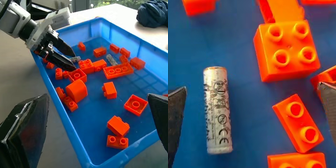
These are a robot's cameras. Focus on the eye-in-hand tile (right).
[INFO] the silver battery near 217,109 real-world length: 2 inches
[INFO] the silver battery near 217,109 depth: 4 inches
